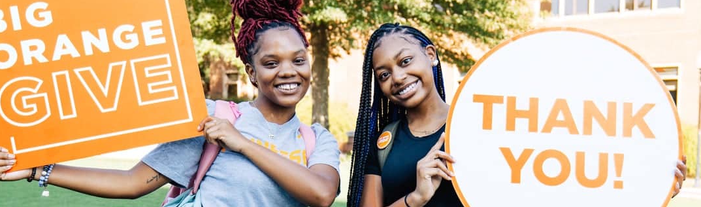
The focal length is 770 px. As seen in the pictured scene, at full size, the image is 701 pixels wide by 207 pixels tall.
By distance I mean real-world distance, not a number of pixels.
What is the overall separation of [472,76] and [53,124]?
110 centimetres

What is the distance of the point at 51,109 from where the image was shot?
6.70ft

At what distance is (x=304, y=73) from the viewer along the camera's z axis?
2.05 metres

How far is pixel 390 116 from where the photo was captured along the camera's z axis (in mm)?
2247

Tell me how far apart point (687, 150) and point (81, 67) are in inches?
729

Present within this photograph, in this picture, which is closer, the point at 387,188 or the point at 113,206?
the point at 387,188

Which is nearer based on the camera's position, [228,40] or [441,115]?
[441,115]

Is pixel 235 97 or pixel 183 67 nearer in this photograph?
pixel 183 67

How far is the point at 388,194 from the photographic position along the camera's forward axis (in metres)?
2.08

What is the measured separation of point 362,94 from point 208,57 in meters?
21.9

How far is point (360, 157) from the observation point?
2211 mm

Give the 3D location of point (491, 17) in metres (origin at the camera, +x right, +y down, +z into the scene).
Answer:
(3.00, -1.83, 16.19)

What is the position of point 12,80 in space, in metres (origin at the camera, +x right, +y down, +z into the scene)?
(-0.88, -0.06, 2.04)

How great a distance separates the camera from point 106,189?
204cm

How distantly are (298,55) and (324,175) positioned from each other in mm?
328

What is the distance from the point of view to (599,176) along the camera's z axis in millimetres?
1981

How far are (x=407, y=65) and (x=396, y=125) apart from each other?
181 mm

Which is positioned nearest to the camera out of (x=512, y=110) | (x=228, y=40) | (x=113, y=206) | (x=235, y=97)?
(x=512, y=110)

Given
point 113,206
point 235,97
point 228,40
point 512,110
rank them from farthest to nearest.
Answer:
point 235,97 → point 228,40 → point 113,206 → point 512,110

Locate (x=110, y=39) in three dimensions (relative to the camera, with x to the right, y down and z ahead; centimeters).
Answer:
(-64, -17, 208)

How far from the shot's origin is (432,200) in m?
2.06

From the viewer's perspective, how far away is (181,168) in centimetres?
205

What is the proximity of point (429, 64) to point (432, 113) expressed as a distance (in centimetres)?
14
